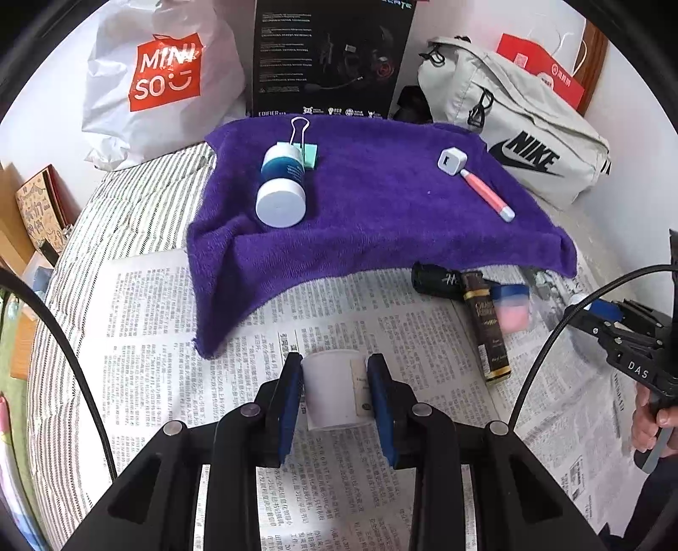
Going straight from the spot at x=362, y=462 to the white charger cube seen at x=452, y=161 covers 12 inches.
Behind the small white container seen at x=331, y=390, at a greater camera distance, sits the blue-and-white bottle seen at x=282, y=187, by 3 inches.
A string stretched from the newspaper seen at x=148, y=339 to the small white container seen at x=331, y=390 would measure 5 inches.
